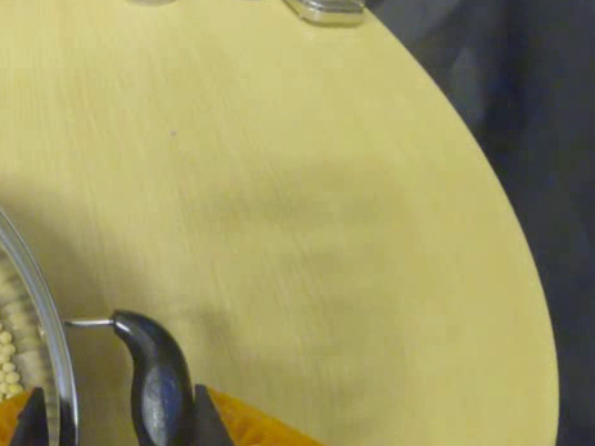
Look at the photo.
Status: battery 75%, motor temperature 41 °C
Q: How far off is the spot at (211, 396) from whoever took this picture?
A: about 134 millimeters
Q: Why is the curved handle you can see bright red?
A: The curved handle isn't red; it's black.
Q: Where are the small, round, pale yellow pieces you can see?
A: They are inside the clear round container on the left.
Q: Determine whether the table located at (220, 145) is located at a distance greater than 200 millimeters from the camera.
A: yes
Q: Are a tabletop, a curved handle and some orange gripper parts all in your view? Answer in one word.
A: Yes
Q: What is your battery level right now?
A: My battery is at 75%.
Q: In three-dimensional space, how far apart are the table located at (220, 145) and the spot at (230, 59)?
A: about 105 millimeters
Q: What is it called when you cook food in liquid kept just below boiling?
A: Simmering
